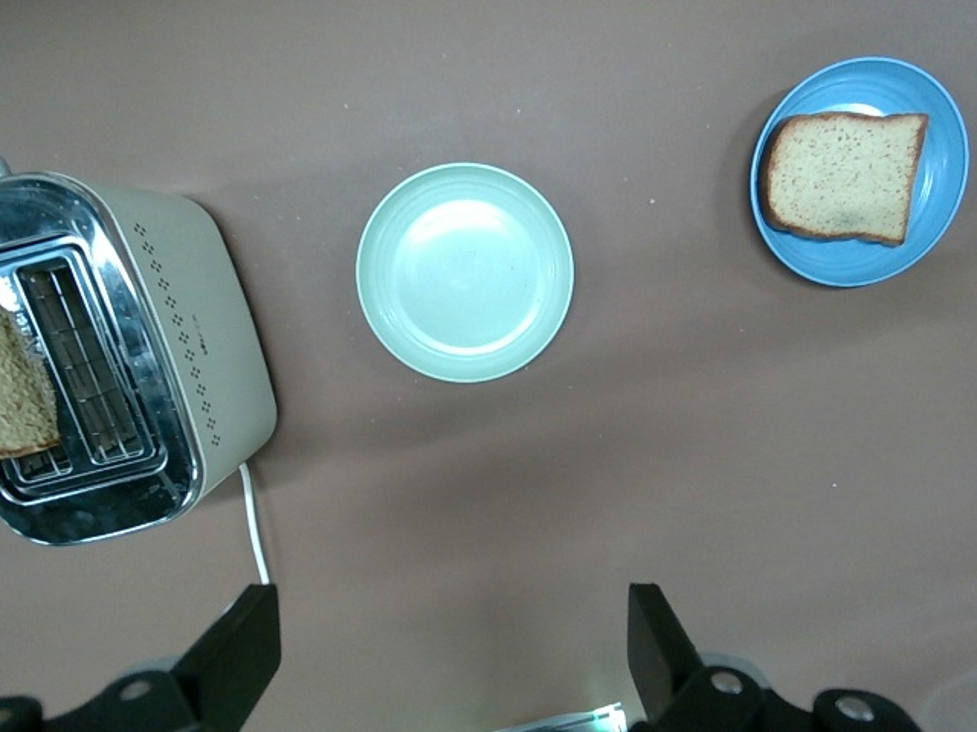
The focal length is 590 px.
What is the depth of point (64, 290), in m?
0.384
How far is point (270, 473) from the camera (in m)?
0.600
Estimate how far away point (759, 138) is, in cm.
53.2
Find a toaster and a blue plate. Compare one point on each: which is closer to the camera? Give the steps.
Toaster: pixel (119, 285), depth ≈ 38.1 cm
Blue plate: pixel (870, 84), depth ≈ 53.0 cm
Depths: 38.1 < 53.0
Closer to the camera: toaster
